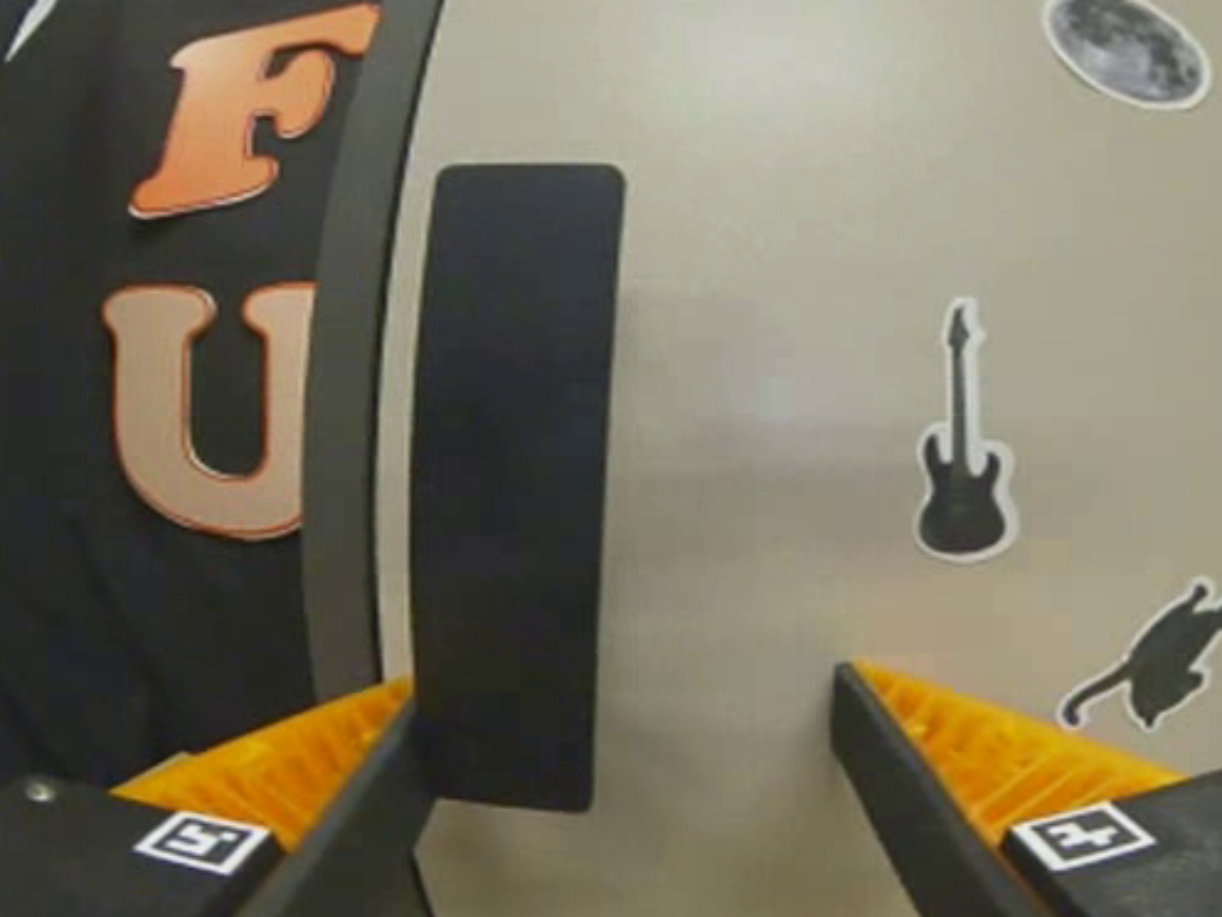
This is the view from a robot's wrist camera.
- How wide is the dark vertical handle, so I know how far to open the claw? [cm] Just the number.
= 3.3
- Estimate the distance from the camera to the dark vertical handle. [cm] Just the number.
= 12.2
